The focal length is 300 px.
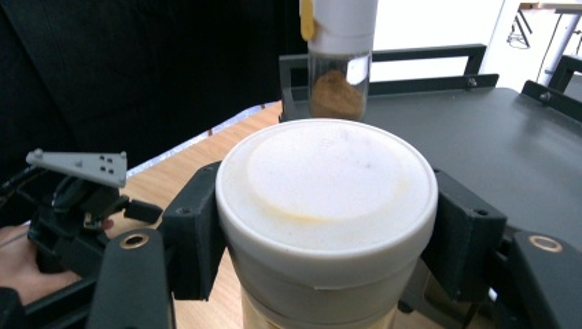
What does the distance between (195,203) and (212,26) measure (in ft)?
4.556

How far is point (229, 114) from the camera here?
1518 millimetres

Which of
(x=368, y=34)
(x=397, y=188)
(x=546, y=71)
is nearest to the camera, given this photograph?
(x=397, y=188)

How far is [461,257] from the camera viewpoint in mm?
67

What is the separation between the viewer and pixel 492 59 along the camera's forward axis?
1.802 meters

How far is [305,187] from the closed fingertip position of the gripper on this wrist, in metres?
0.048

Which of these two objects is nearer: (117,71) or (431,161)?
(431,161)

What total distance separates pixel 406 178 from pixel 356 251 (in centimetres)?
2.4

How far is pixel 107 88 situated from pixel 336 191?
47.90 inches

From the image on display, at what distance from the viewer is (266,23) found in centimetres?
148.0

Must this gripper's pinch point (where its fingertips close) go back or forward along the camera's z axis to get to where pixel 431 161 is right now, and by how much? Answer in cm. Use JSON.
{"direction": "forward", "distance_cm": 10.8}

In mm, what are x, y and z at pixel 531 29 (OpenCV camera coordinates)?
(2643, -1483, 3255)

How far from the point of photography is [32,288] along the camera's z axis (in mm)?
215

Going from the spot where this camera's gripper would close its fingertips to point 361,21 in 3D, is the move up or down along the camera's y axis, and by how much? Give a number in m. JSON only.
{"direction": "up", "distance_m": 0.106}

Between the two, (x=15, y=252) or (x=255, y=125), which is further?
(x=255, y=125)

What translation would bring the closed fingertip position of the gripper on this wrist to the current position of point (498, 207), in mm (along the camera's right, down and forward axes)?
(116, 19, 66)

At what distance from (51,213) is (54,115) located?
38.16 inches

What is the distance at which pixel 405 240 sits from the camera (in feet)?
0.182

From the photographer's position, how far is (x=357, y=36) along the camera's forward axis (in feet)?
0.692

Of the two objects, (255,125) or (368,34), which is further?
(255,125)

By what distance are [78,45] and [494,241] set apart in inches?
47.51

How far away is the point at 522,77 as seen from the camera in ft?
8.021

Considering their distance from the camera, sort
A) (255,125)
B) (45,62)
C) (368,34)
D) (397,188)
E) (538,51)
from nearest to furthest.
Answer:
(397,188)
(368,34)
(255,125)
(45,62)
(538,51)

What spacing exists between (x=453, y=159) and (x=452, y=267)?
0.570ft

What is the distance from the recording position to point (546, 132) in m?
0.249

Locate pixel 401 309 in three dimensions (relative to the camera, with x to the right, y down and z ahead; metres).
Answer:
(0.084, 0.109, 0.224)

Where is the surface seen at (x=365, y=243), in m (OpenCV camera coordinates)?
(0.013, 0.014, 0.053)
